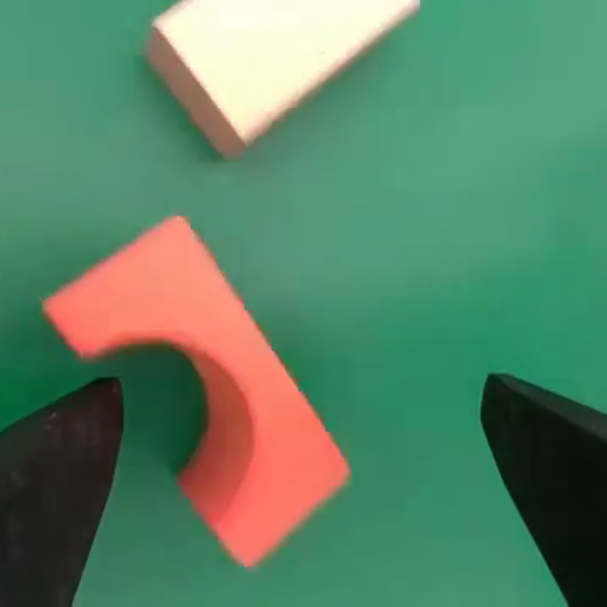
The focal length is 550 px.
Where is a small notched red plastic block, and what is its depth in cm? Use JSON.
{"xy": [152, 297], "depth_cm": 9.7}
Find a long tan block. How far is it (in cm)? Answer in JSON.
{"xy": [247, 53], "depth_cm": 11.8}
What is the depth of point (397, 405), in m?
0.151
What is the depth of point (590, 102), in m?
0.175
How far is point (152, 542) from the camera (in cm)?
12.7
